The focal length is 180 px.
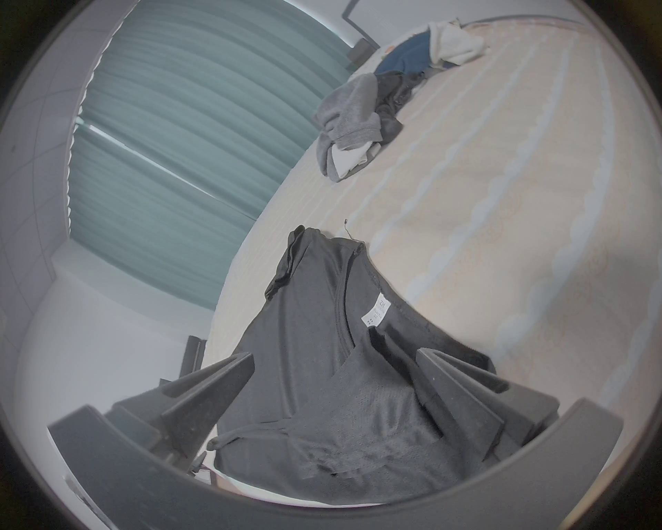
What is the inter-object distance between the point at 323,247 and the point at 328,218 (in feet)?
0.297

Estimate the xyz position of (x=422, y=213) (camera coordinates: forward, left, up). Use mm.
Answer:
(167, -95, 52)

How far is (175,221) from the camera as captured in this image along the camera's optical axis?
1410mm

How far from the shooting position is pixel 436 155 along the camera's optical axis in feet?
0.589

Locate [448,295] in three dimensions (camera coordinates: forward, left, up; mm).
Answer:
(119, -89, -23)

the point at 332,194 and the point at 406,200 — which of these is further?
the point at 332,194

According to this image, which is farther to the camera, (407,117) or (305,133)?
(305,133)

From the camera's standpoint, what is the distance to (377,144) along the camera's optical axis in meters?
0.283

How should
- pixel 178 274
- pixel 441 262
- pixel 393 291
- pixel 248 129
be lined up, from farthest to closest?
pixel 178 274, pixel 248 129, pixel 393 291, pixel 441 262

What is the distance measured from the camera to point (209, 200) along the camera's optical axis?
4.551ft

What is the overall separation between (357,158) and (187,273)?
2.332 meters

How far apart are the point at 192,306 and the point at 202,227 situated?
1.240 m

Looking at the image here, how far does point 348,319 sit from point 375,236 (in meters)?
0.100

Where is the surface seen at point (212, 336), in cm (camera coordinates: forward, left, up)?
(83.0, 65.2, -39.5)

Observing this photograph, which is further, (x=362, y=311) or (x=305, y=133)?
(x=305, y=133)

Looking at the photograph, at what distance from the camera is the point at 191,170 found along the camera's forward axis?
1.188 meters

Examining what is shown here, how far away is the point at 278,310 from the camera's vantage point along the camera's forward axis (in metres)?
0.307

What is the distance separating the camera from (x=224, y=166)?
4.086ft

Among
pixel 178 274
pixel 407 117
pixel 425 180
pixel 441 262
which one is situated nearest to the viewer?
pixel 441 262

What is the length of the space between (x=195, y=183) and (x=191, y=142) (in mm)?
355

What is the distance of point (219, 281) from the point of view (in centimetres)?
195.5

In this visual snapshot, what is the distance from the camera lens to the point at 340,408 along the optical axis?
127mm

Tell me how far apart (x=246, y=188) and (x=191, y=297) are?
1.709 meters
